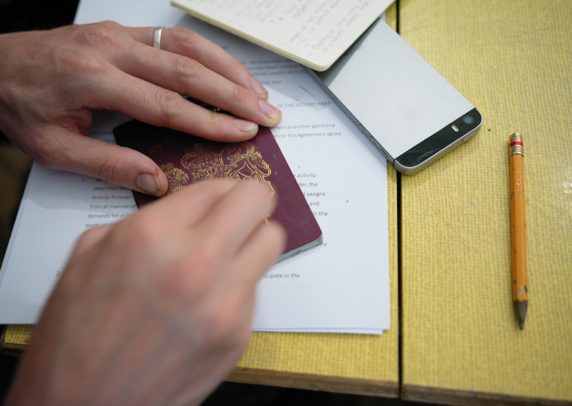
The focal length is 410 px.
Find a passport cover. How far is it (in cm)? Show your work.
Pixel: (226, 164)
Opposite edges: (117, 126), (321, 231)
Span in the image = √((321 - 117)² + (231 - 126)²) = 229 px
Real span ≈ 14.5 cm
Distance = focal length · real span / span in the image = 410 · 14.5 / 229 = 26.0 cm
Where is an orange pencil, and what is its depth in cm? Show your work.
Pixel: (518, 226)
Opposite edges: (515, 132), (522, 328)
Span in the image = √((522 - 515)² + (328 - 132)²) = 196 px
Real span ≈ 10.8 cm
Distance = focal length · real span / span in the image = 410 · 10.8 / 196 = 22.6 cm
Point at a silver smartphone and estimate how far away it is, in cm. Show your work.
Pixel: (398, 99)
Opposite edges: (345, 53), (454, 147)
Span in the image = √((454 - 345)² + (147 - 53)²) = 144 px
Real span ≈ 8.9 cm
Distance = focal length · real span / span in the image = 410 · 8.9 / 144 = 25.3 cm
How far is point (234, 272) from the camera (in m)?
0.158
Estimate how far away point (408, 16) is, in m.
0.294
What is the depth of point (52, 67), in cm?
26.4
